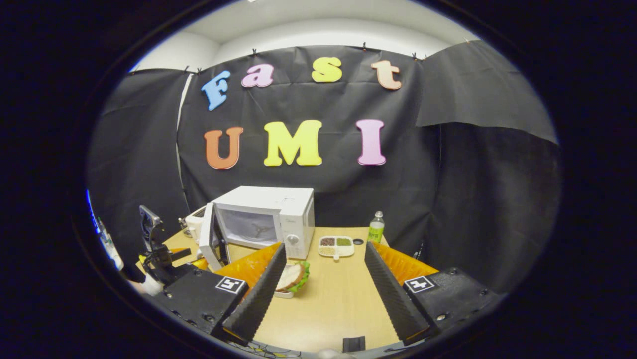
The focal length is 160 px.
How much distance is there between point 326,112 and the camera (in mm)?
877

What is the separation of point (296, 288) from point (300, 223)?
24.5cm

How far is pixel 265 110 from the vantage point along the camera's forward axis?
2.843 ft

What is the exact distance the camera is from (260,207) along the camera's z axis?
55.3cm

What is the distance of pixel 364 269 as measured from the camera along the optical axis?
0.511 m

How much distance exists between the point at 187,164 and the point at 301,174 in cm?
92.9

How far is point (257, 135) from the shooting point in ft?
2.920

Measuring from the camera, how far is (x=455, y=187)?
0.673 metres

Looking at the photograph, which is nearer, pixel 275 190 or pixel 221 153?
pixel 275 190

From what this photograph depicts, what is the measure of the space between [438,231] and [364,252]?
60.4 cm

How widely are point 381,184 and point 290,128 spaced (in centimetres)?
67.2

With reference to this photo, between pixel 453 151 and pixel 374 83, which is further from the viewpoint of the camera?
pixel 374 83

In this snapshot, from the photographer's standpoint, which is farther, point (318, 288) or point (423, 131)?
point (423, 131)

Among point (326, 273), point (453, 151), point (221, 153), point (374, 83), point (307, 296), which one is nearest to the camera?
point (307, 296)

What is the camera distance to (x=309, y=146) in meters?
0.924

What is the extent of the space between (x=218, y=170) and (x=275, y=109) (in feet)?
1.979

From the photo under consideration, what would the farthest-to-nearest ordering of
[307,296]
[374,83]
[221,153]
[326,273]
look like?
1. [221,153]
2. [374,83]
3. [326,273]
4. [307,296]

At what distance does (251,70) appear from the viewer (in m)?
0.761

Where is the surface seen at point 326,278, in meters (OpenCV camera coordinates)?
(0.021, 0.380, 0.472)

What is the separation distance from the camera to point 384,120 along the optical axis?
827mm

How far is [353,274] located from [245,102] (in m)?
1.191

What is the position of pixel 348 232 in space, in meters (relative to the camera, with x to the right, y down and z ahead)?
(0.147, 0.299, 0.813)

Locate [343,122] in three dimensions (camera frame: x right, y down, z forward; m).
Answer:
(0.136, -0.406, 0.877)
